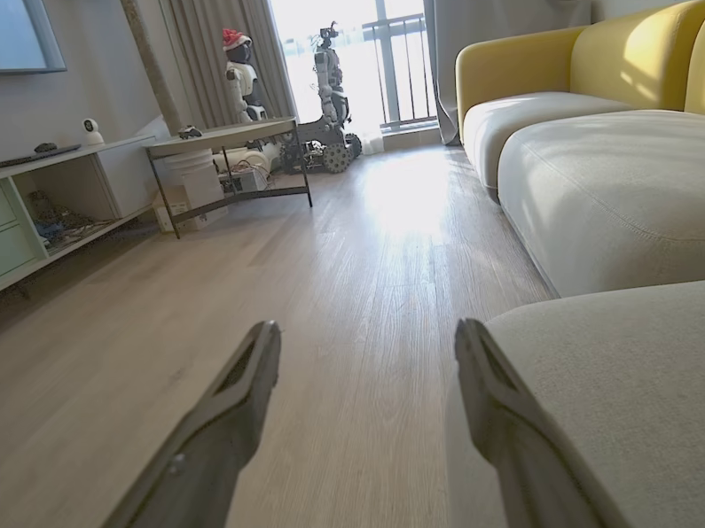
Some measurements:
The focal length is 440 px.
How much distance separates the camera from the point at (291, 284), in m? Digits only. 1.47
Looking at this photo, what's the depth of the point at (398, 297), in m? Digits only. 1.25
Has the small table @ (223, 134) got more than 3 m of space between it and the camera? No.
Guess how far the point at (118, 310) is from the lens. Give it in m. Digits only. 1.54
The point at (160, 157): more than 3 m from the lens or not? No.
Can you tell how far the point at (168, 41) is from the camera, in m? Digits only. 3.27
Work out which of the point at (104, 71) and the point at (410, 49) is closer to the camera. point at (104, 71)
